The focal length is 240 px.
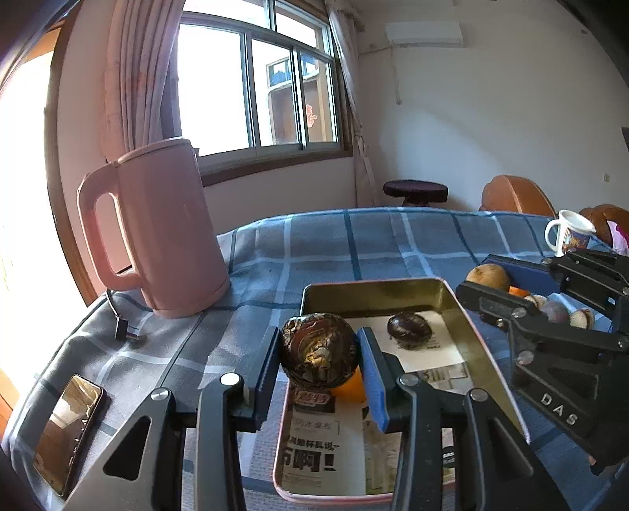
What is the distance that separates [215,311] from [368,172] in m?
2.38

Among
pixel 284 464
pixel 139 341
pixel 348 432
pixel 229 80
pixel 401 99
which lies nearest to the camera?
pixel 284 464

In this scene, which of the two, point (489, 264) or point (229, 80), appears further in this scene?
point (229, 80)

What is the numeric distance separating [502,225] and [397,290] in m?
0.34

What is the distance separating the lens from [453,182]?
6.950 ft

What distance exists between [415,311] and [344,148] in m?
2.32

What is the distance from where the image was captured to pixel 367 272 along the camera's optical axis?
34.6 centimetres

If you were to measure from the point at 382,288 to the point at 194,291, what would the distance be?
23.8cm

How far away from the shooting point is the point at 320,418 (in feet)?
0.52

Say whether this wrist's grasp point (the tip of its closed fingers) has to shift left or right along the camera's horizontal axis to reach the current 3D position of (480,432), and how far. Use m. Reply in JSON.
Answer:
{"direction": "right", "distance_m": 0.048}

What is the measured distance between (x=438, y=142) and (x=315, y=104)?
4.250 feet

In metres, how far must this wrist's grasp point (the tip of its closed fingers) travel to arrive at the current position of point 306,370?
0.03

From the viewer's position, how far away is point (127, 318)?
27.2 centimetres

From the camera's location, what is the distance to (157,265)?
26.1cm

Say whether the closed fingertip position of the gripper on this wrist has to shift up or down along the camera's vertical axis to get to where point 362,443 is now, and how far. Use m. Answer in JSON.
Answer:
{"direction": "down", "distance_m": 0.087}

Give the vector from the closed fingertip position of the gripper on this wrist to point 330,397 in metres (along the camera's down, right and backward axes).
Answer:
(0.067, 0.011, -0.046)

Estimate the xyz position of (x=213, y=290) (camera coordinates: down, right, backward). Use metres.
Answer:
(0.027, -0.144, -0.315)

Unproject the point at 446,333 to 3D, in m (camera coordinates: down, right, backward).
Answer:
(0.065, 0.136, -0.221)

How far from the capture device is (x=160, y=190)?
9.20 inches

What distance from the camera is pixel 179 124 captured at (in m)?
0.83

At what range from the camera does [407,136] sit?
2152 mm

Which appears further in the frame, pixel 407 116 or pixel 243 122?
pixel 407 116

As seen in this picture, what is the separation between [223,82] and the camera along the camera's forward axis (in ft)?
3.30

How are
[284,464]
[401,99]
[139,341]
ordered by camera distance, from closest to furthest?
1. [284,464]
2. [139,341]
3. [401,99]

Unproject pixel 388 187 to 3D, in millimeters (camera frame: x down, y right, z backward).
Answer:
(-752, 645, -2015)

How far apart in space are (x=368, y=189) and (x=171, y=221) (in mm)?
2392

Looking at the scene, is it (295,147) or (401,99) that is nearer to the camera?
(295,147)
